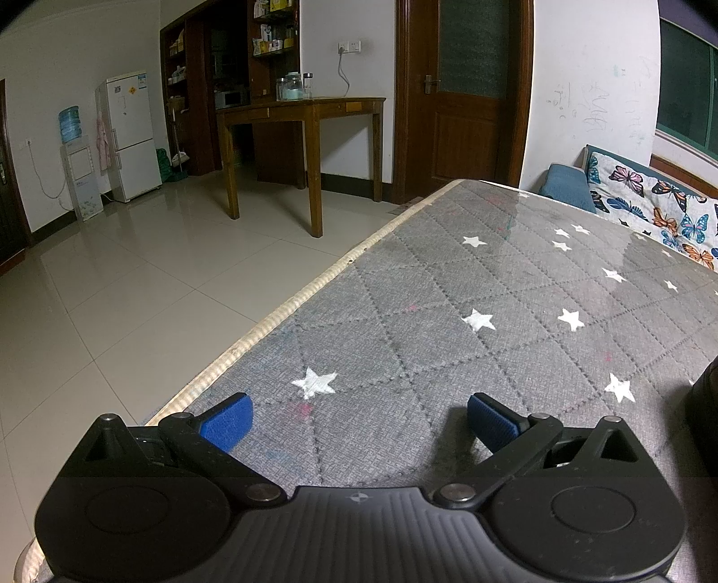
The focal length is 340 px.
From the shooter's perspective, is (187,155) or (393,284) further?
(187,155)

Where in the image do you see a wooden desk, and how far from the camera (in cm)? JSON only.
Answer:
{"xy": [305, 112], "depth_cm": 135.2}

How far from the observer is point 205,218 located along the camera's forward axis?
2101 mm

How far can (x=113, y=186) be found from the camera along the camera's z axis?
102.95 inches

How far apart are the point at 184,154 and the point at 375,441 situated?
401.7cm

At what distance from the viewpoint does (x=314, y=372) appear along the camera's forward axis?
0.567 feet

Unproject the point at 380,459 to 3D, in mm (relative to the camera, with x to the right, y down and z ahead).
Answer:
(9, 62, 132)

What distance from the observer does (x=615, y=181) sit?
1155 mm

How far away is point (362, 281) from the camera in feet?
0.797

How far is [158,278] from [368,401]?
1.718 m

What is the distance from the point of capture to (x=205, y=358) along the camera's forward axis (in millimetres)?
1078

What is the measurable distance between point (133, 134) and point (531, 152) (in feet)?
11.267

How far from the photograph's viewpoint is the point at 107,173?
255.4 cm

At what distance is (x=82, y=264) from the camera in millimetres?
1672

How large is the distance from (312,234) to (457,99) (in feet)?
4.402

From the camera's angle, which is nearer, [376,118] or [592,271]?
[592,271]

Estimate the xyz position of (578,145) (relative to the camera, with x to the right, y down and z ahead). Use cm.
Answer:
(120.9, -94.0, 136.6)

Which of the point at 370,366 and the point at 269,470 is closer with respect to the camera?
the point at 269,470
